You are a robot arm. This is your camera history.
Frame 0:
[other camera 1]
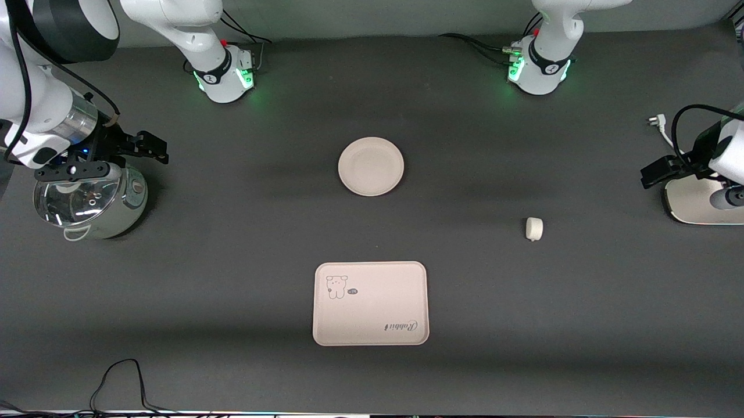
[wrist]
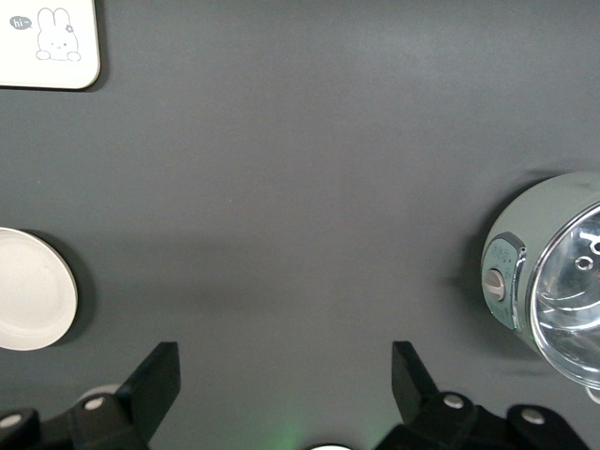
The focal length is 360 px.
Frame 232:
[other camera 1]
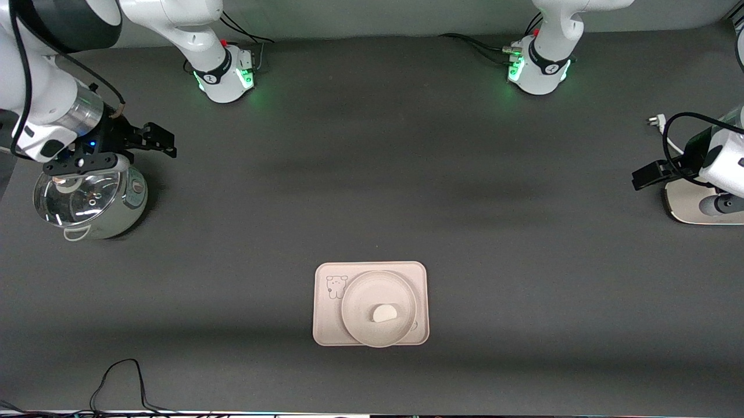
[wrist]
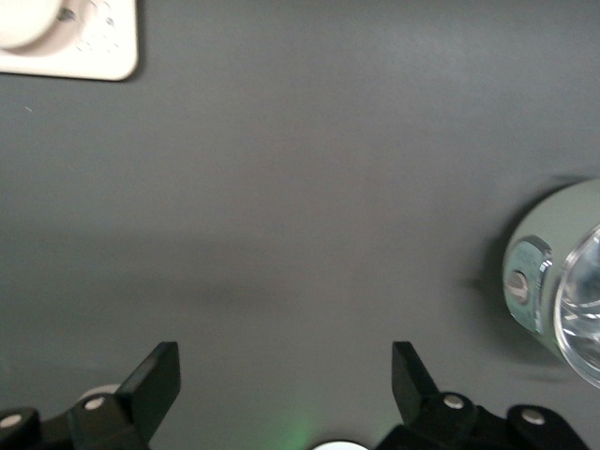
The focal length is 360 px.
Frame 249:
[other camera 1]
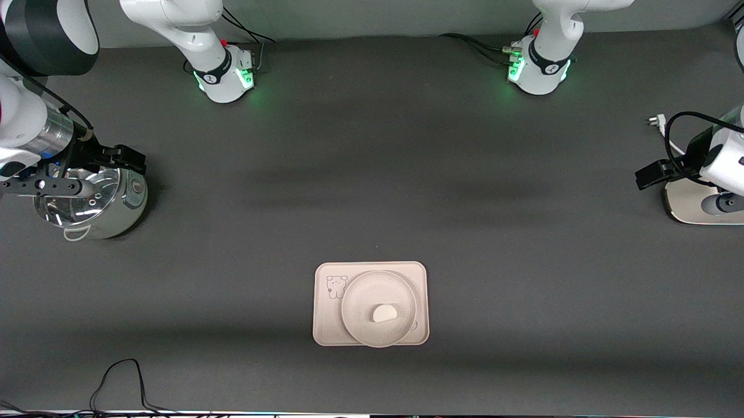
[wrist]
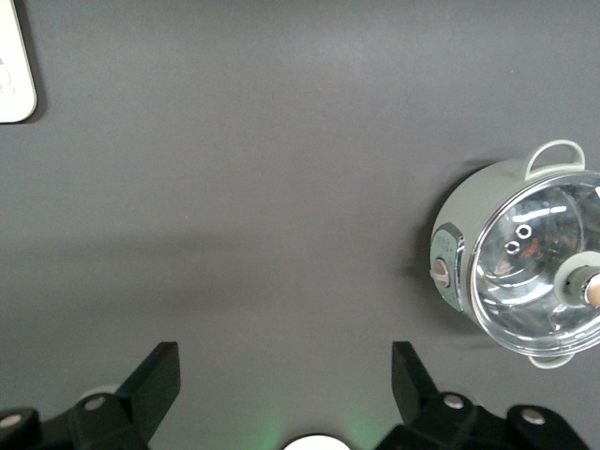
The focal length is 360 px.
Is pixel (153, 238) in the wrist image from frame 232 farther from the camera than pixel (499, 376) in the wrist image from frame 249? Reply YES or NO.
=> NO.
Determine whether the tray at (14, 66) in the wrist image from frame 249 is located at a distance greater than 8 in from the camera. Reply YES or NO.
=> YES.
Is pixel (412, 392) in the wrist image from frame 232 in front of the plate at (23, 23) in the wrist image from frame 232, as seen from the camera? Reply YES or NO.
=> YES.
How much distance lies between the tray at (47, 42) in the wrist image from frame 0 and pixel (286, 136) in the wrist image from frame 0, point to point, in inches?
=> 13.3 in.
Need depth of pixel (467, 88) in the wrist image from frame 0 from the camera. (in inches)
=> 18.6 in.
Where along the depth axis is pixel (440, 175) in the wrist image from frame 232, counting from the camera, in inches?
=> 19.9 in.
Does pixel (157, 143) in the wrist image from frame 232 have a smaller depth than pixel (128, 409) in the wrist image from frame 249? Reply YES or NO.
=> NO.
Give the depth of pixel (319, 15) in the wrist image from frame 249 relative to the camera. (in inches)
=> 18.4 in.
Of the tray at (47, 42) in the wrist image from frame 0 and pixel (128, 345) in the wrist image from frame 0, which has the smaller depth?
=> The tray at (47, 42) in the wrist image from frame 0.
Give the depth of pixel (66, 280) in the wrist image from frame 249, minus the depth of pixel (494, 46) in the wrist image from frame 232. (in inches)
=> 3.4 in.
